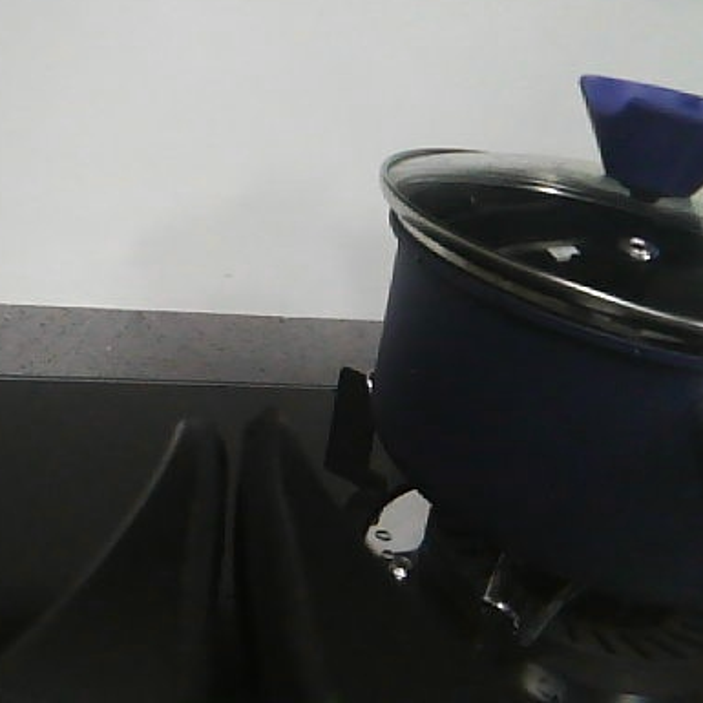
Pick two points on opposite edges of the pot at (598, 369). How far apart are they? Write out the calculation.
Physical size ≈ 16.2 cm
Opposite edges: (596, 77), (596, 588)
Size in the image = 588 − 77 = 511 px
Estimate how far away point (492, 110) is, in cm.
55.1
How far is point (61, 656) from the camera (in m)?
0.065
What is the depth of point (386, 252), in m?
0.572
